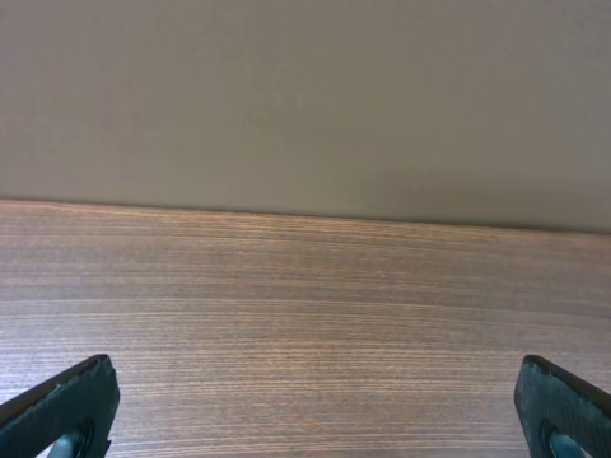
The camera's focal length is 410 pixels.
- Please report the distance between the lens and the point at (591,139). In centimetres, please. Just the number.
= 33.4
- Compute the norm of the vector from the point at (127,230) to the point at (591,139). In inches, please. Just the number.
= 16.7
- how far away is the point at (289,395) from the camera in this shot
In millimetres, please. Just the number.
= 323
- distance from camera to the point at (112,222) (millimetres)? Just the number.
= 408
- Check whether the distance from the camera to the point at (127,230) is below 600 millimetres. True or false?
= True.
